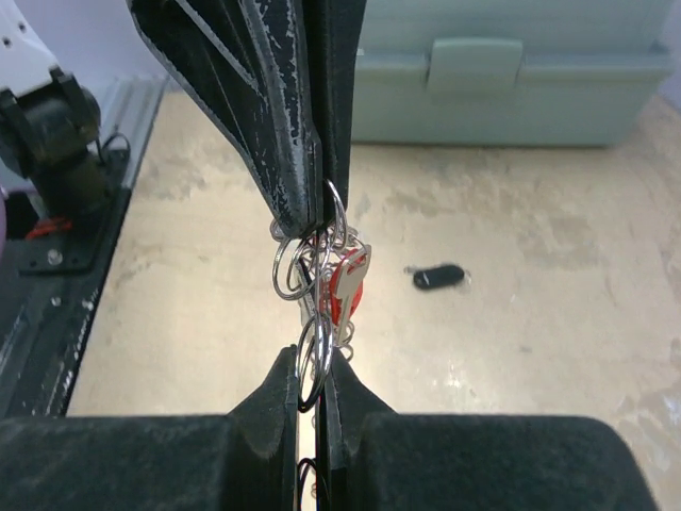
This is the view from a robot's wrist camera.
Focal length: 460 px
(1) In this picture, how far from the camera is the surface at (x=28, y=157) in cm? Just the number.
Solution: 39.7
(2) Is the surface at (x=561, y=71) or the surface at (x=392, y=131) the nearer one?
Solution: surface at (x=561, y=71)
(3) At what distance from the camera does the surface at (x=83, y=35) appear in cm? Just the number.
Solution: 64.8
